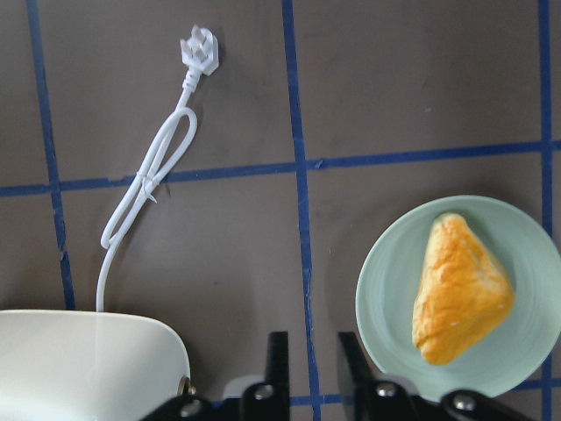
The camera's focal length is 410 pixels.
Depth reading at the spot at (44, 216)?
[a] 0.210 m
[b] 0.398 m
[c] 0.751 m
[b] 0.398 m
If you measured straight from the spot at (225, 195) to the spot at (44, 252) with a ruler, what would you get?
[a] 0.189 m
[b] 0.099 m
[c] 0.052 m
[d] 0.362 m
[a] 0.189 m
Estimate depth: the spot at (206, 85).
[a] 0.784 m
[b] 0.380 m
[b] 0.380 m
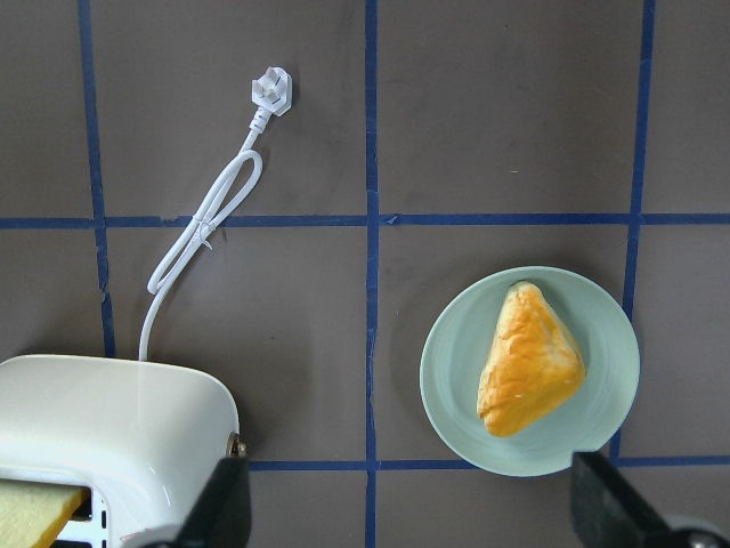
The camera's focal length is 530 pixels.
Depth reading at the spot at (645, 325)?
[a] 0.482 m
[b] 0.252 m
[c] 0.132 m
[a] 0.482 m
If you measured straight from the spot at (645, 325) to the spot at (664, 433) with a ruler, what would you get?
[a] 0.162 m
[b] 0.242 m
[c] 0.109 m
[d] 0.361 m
[c] 0.109 m
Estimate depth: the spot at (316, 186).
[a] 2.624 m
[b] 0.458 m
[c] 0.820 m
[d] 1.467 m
[b] 0.458 m
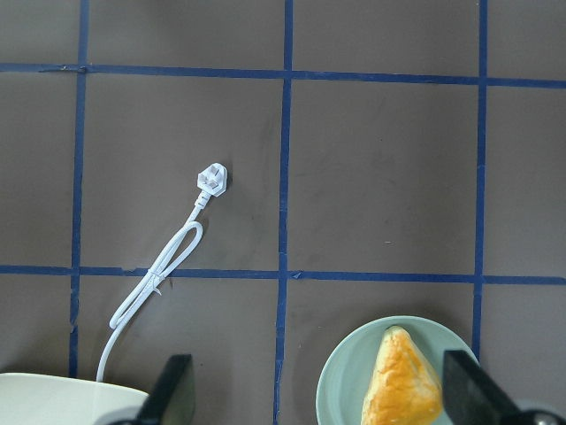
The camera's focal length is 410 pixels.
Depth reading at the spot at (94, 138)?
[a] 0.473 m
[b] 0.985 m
[a] 0.473 m
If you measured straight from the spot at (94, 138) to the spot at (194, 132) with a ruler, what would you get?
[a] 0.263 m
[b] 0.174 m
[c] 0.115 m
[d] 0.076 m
[c] 0.115 m
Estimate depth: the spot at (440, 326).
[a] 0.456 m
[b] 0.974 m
[a] 0.456 m
